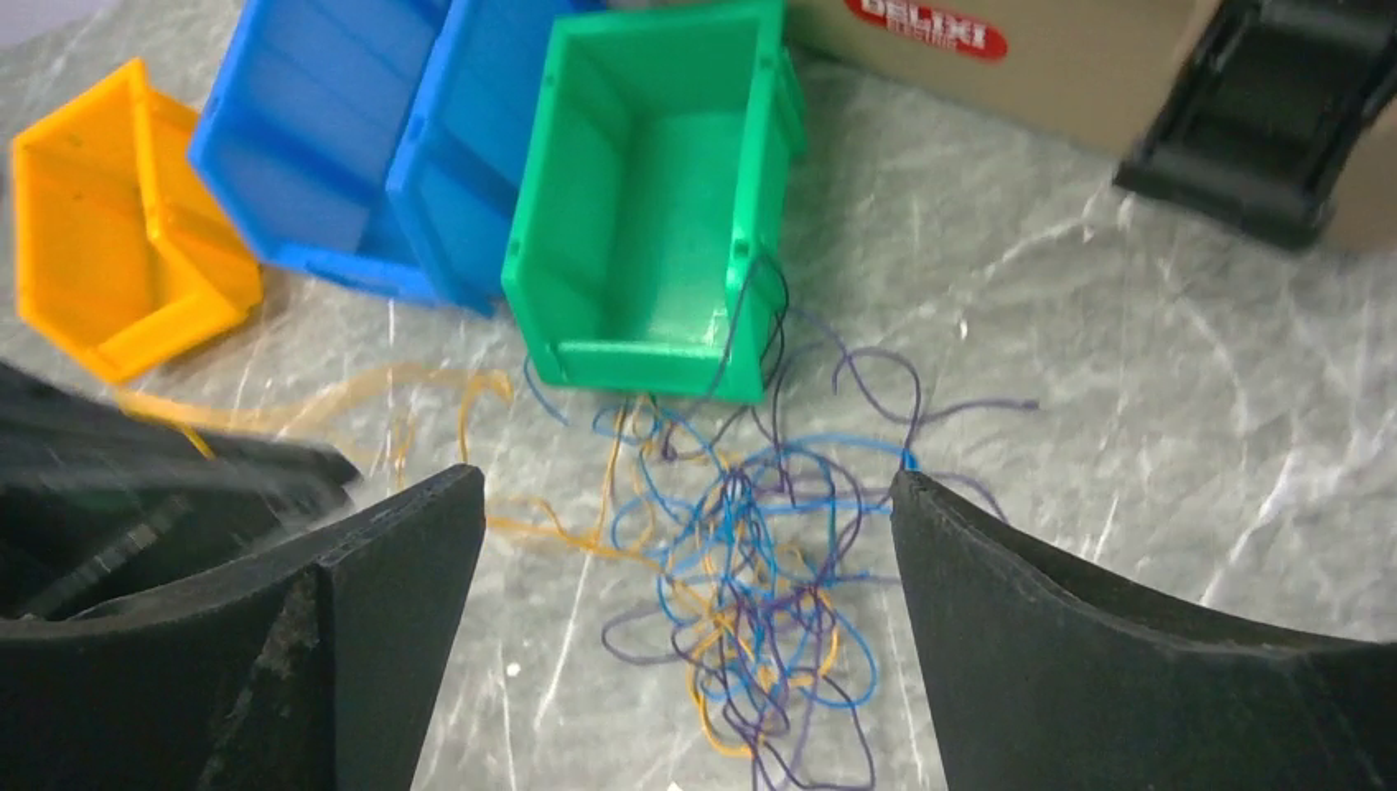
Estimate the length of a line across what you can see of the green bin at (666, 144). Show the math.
Physical size ≈ 12.4 cm
Edges: (526, 172), (781, 208)
Apparent size = √((781 − 526)² + (208 − 172)²) = 258 px
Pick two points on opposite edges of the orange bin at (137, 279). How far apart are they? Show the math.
Physical size ≈ 18.7 cm
Edges: (58, 111), (176, 354)
Apparent size = √((176 − 58)² + (354 − 111)²) = 270 px
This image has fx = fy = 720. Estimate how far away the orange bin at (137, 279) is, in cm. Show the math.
Distance = focal length × physical size ÷ apparent size = 720 × 18.7 ÷ 270 = 49.9 cm
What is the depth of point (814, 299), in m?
0.371
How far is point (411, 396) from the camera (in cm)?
43.8
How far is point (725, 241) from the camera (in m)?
0.390
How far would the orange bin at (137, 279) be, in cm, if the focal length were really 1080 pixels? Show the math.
Distance = focal length × physical size ÷ apparent size = 1080 × 18.7 ÷ 270 = 74.8 cm
